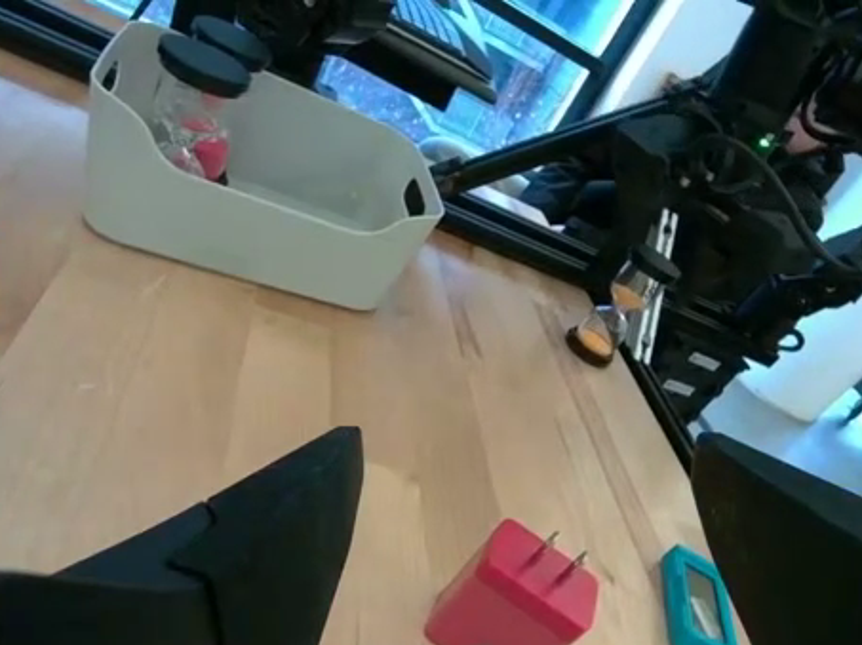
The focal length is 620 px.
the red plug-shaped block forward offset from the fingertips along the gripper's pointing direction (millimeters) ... 84
